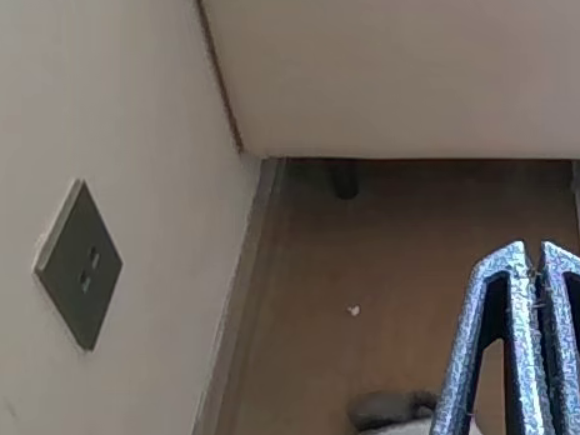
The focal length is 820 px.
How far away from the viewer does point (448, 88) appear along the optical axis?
0.880 metres

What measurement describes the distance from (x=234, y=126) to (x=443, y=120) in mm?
241

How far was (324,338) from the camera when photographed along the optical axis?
0.971 m

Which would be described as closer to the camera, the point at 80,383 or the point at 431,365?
the point at 80,383

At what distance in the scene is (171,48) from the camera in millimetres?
796

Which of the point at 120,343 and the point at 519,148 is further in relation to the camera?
the point at 519,148

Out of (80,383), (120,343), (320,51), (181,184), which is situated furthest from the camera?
(320,51)

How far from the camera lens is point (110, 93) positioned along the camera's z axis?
0.656 metres

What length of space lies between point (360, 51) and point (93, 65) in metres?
0.322

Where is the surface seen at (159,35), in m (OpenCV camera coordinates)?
(-0.106, -0.153, 0.762)

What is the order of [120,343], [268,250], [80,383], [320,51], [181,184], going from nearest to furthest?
[80,383], [120,343], [181,184], [320,51], [268,250]

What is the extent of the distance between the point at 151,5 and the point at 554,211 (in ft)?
1.900

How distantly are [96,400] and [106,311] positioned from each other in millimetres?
64

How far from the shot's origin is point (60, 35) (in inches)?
23.13

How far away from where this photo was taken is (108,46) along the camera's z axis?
2.152 ft

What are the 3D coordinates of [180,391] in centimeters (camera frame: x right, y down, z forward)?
(-9.9, 16.3, 78.0)

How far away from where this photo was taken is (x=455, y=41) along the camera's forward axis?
84.1cm

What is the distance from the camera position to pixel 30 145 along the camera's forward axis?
54.3 cm

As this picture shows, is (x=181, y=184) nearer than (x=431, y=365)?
Yes

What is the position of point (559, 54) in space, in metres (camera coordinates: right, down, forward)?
(0.275, -0.169, 0.828)

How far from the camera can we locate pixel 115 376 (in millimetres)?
641

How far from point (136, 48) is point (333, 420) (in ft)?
1.407

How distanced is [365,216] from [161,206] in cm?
41.6
